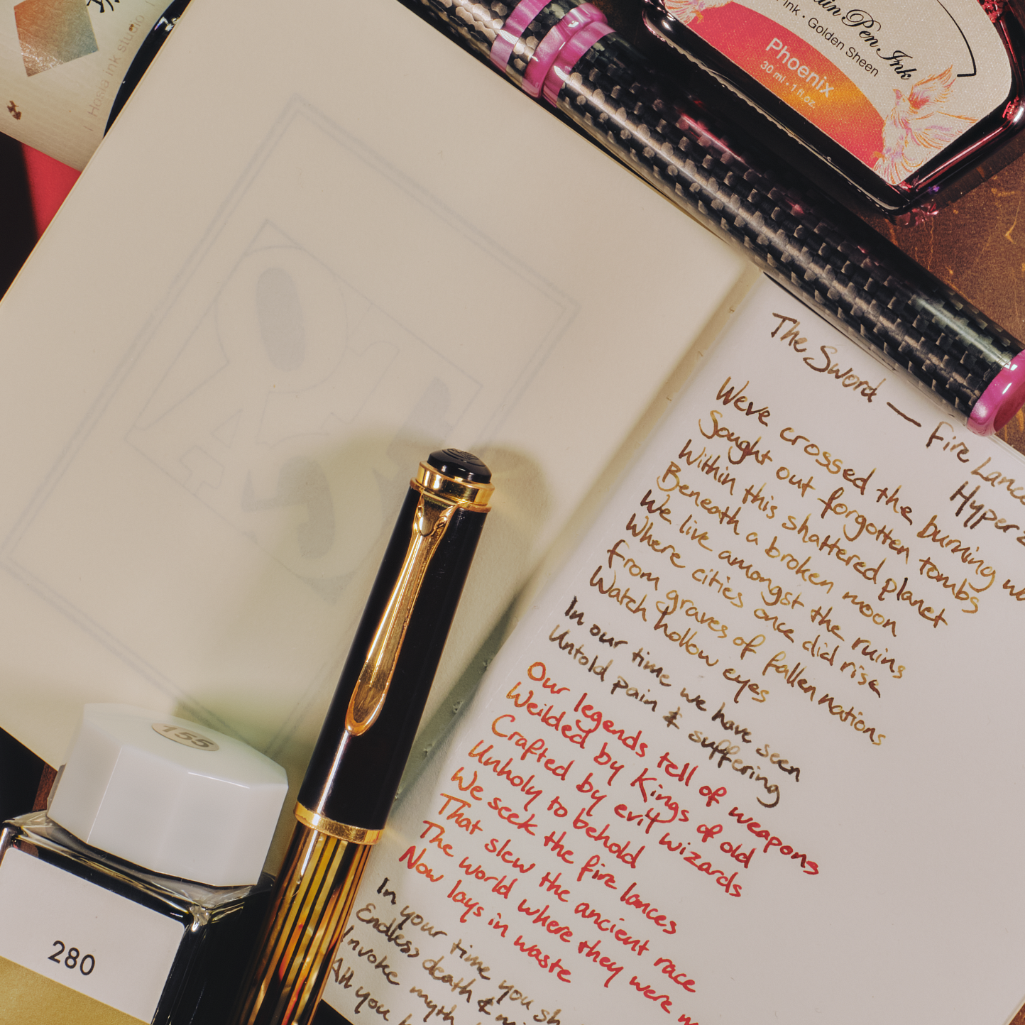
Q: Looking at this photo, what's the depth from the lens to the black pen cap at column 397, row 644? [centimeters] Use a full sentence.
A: The camera is separated from the black pen cap at column 397, row 644 by 18.3 centimeters.
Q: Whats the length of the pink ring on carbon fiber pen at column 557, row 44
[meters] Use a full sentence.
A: The length of the pink ring on carbon fiber pen at column 557, row 44 is about 0.017 meters.
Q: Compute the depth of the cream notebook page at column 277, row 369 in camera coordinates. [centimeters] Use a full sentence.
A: The cream notebook page at column 277, row 369 has a depth from the camera of 19.6 centimeters.
